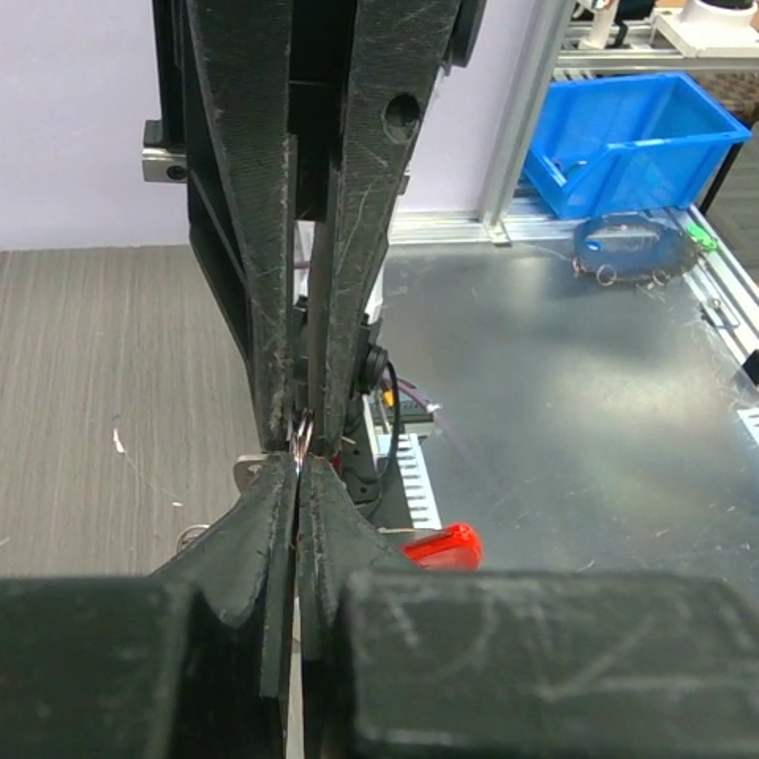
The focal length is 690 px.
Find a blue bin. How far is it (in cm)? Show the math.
Location: (614, 119)
Edge pixels: (629, 77), (642, 209)
Size in the image = √((642 - 629)² + (209 - 77)²) = 133 px
Real size ≈ 18.3 cm
Depth = focal length · real size / size in the image = 690 · 18.3 / 133 = 94.9 cm
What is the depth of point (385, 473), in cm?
61.7
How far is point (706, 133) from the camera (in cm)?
87.9
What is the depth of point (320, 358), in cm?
16.1
